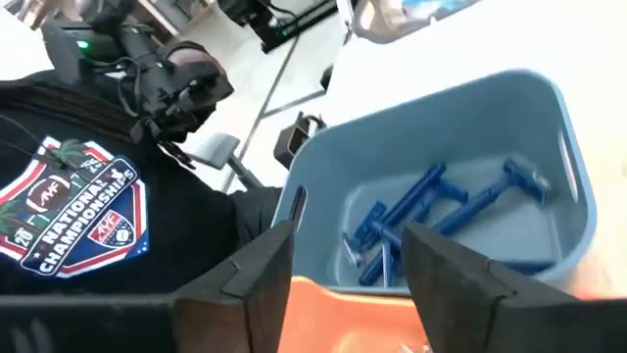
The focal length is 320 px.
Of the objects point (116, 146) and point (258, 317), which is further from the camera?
point (116, 146)

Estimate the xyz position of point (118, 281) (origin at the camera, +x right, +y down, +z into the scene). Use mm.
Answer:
(-357, 189, 568)

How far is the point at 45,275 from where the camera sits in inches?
20.20

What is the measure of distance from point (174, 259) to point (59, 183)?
24.3cm

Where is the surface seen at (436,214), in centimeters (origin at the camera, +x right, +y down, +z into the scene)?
(10.3, 3.1, 26.6)

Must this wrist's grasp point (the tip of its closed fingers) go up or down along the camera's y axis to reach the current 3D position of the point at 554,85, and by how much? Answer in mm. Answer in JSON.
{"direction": "up", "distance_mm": 71}

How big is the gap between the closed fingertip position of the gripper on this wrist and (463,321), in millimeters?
48

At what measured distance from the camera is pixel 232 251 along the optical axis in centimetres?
74.0

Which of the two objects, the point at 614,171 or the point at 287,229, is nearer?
the point at 287,229

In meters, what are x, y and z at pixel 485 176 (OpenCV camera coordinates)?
(0.141, -0.001, 0.260)

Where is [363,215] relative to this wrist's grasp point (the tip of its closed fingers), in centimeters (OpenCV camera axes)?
(3.8, 1.8, 20.1)

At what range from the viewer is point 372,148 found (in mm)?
296

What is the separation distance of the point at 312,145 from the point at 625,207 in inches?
9.02

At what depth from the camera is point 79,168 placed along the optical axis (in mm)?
577

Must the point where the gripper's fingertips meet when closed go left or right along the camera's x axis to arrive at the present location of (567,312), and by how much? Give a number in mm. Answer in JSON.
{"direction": "right", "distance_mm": 25}

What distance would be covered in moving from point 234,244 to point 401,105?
0.61 meters

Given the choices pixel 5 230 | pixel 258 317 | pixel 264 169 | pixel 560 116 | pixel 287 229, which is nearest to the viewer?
pixel 258 317

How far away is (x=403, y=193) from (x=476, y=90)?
0.363ft

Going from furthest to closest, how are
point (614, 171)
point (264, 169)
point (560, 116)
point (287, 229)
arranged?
point (264, 169)
point (614, 171)
point (560, 116)
point (287, 229)

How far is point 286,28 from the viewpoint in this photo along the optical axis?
0.76 meters

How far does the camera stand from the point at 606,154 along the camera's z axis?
0.714 feet

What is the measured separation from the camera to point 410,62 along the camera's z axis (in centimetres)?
35.1

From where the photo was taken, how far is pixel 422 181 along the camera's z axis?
0.28m

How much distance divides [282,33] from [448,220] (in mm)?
669

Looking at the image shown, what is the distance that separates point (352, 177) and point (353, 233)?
0.06 metres

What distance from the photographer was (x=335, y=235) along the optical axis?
0.31m

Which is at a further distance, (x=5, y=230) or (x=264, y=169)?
(x=264, y=169)
